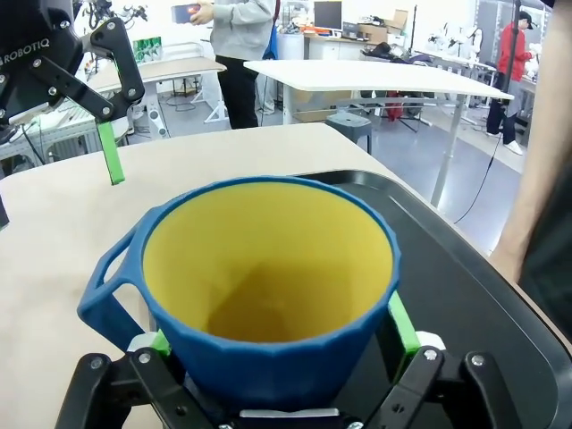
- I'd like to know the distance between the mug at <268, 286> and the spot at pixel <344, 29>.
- approximately 380 cm
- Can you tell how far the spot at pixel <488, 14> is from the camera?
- approximately 377 cm
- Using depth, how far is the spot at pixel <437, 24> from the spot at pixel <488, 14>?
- approximately 108 cm
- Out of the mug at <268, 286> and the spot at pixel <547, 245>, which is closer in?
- the mug at <268, 286>
